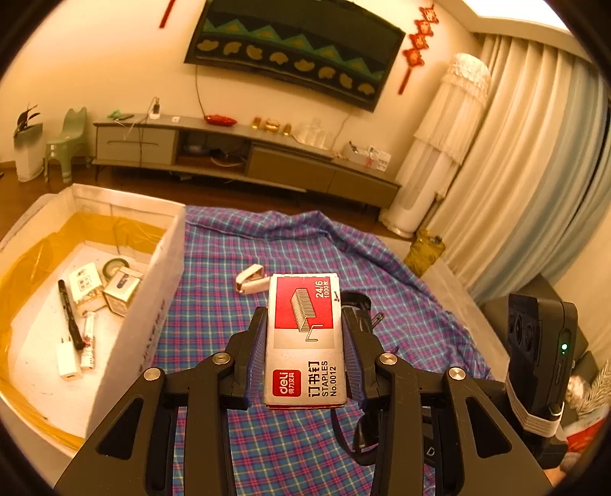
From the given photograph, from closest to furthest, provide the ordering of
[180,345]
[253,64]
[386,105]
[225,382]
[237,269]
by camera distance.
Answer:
[225,382] < [180,345] < [237,269] < [253,64] < [386,105]

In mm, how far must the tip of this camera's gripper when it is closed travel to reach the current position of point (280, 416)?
177

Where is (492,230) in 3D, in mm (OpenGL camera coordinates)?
(1377, 172, -1297)

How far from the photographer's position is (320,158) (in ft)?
4.736

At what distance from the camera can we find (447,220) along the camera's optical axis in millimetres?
1739

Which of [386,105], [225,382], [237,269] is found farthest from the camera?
[386,105]

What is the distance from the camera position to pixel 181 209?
0.862 feet

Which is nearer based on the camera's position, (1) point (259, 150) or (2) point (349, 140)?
(1) point (259, 150)

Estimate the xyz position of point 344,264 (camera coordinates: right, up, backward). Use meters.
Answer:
(0.086, -0.021, -0.476)

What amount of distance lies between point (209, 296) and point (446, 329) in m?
0.453

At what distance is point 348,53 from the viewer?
1.152m

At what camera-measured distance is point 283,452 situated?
18.7 centimetres

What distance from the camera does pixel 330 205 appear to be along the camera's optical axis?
186.3cm

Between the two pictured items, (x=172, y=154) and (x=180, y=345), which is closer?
(x=180, y=345)

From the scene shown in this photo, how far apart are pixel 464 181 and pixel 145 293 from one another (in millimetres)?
2112

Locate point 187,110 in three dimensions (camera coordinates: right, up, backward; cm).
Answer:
(-79.1, 98.9, -127.2)

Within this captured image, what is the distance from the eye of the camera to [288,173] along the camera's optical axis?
1.439 m

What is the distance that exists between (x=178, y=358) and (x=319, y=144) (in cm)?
158.6

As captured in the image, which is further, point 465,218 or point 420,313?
point 465,218

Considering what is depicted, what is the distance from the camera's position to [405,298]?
0.457 m

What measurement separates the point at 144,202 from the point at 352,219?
1701 millimetres

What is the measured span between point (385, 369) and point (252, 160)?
1.432 meters

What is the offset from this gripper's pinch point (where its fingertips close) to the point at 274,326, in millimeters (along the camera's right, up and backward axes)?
(-13, 0, 21)

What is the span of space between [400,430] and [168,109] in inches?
72.34

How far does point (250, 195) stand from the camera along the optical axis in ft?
5.302

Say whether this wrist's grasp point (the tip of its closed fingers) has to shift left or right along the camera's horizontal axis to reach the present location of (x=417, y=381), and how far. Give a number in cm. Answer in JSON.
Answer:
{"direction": "right", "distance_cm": 3.8}

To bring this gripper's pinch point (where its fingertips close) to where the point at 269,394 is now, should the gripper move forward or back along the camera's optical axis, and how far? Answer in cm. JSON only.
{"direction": "back", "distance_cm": 4.0}
